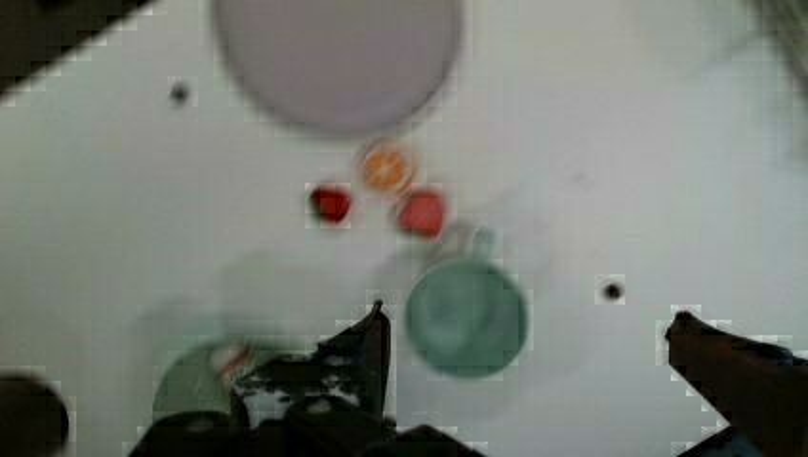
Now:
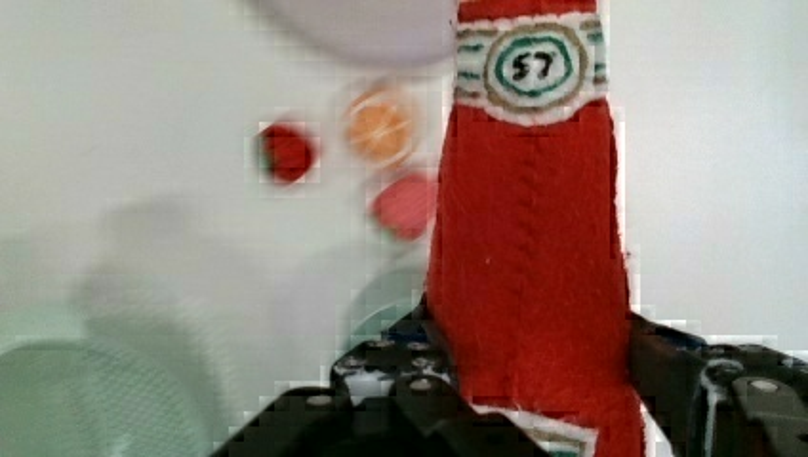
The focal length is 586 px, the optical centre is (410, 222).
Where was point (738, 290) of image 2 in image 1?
[625, 227]
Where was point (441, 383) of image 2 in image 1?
on the gripper
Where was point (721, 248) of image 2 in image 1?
[609, 201]
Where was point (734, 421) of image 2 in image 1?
on the gripper
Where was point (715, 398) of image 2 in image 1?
on the gripper
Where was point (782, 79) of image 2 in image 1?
[629, 64]
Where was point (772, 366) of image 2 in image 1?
on the gripper
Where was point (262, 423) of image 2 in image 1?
on the gripper
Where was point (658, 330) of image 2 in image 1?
on the gripper
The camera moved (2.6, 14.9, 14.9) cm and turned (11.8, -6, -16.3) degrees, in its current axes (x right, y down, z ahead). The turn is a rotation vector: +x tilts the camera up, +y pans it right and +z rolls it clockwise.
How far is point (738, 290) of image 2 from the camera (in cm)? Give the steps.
Same point in image 1: (625, 227)
Lens distortion: small
Corrected for the turn = (625, 227) rotated by (-11.8, 6, 16.3) degrees = (677, 426)
Shift in y = 426 − 290 = 136 px
Pixels from centre = 426 − 222 = 204 px
Depth = (focal length × move down − pixels from centre × move ahead) / shift = (586 × 14.9 − 204 × 14.9) / 136 = (8731.4 − 3039.6) / 136 = 5691.8 / 136 = 41.9 cm
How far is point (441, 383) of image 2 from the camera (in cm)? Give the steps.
Same point in image 1: it moves with the camera, so can't triangulate
Depth ≈ 10.8 cm
